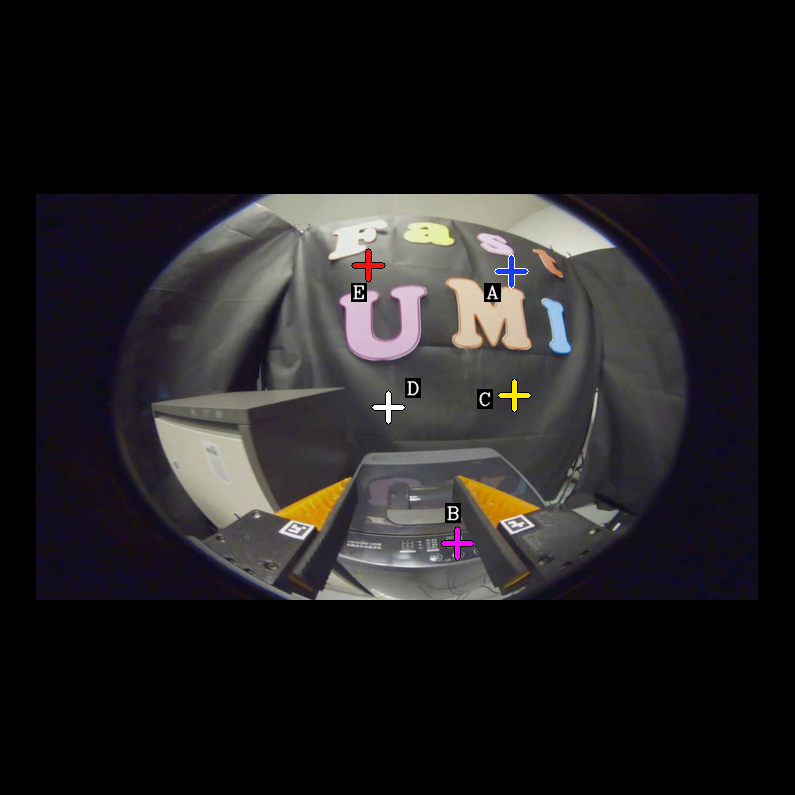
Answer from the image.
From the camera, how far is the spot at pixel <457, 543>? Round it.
19 cm
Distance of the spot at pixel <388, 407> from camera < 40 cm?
No
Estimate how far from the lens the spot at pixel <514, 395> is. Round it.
61 cm
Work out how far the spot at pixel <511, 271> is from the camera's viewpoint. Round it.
53 cm
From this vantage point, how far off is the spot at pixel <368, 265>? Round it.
57 cm
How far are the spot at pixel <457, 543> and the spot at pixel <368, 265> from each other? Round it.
93 cm
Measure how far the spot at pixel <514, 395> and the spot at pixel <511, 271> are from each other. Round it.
60 cm
